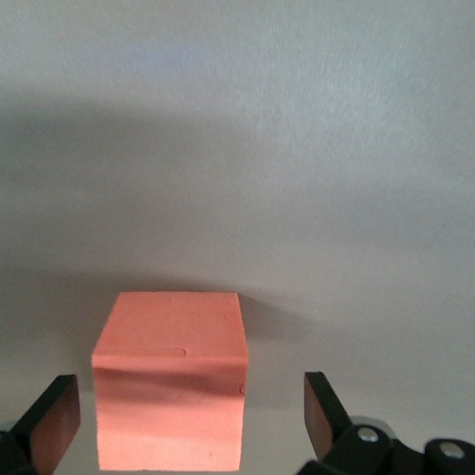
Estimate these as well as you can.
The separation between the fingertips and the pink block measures 0.02 meters.
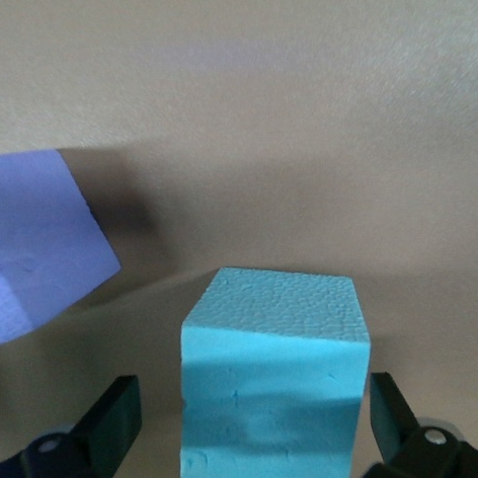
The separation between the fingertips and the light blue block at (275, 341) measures 0.05 meters.
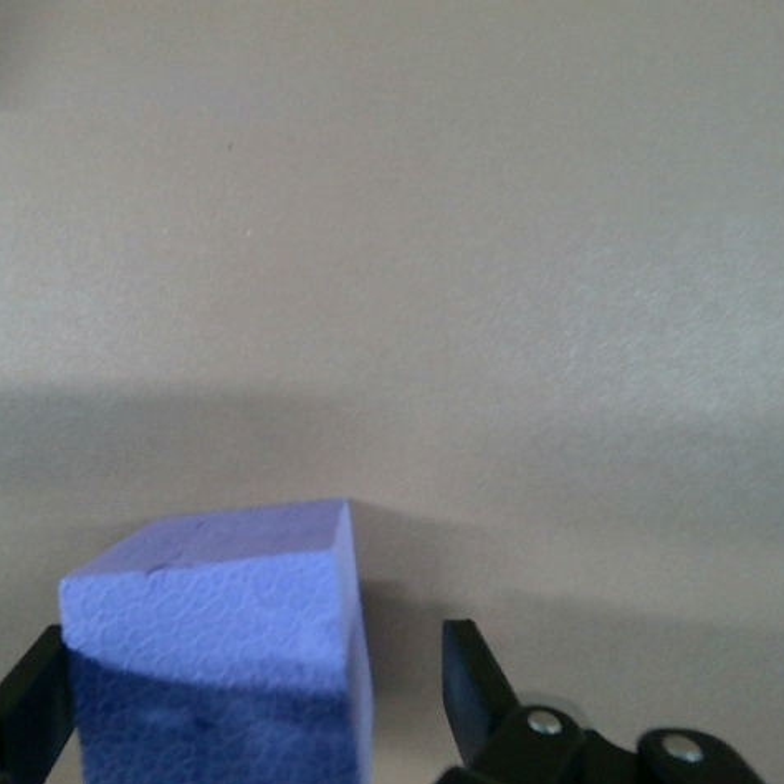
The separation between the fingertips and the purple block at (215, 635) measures 0.04 meters.
